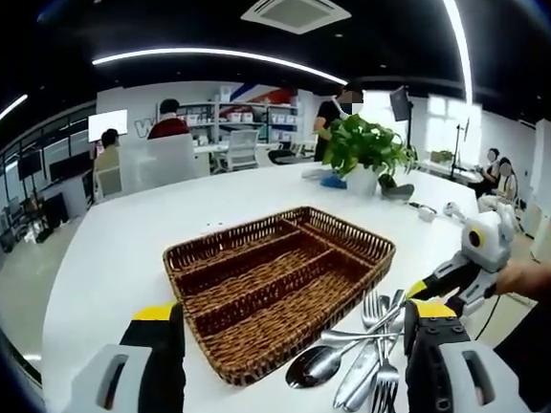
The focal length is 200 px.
Which is nearer to the camera, would you say: the brown wicker tray seen at column 277, row 285 or the potted plant seen at column 363, row 150?
The brown wicker tray
Depth estimate for the spot at column 350, row 146, please. A rough figure will do. Spell it out.
Sixty-eight centimetres
At what distance from the camera does the spot at column 219, row 346 appear? A rough figure will do. Spell it out.
Twenty centimetres
how far past the spot at column 201, row 199 is the spot at column 442, row 172, depth-wise
A rough figure will do. Spell it out.
One hundred seventy-five centimetres
Is it the case that the spot at column 427, row 218 is closer to the camera than the spot at column 255, row 243? Answer yes or no.
No
How far away does the spot at column 435, row 121 sit from the point where this was shot? A rough figure will do. Spell it out.
Three hundred thirty-one centimetres
